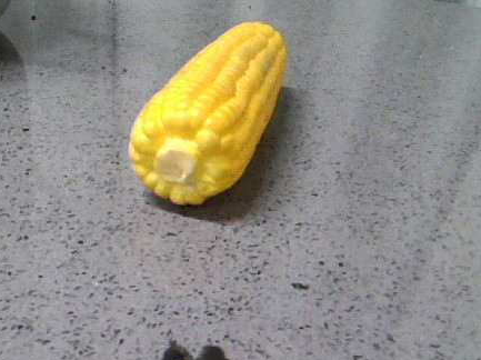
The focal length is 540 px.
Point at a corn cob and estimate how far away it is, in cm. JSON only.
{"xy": [210, 109], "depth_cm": 20.6}
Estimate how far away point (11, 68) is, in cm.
33.8
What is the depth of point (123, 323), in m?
0.178
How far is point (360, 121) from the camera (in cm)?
31.6
